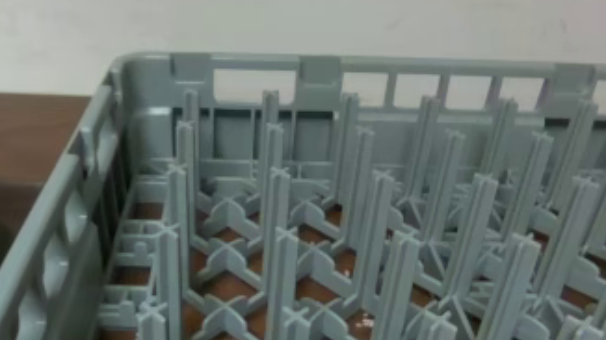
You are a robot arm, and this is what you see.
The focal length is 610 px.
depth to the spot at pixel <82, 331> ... 28.0 cm
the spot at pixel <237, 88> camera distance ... 49.2 cm
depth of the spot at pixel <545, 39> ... 58.3 cm
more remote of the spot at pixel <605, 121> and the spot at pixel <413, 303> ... the spot at pixel <605, 121>
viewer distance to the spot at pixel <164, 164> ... 44.9 cm
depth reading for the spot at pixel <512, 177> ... 44.1 cm
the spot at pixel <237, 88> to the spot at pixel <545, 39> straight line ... 29.2 cm
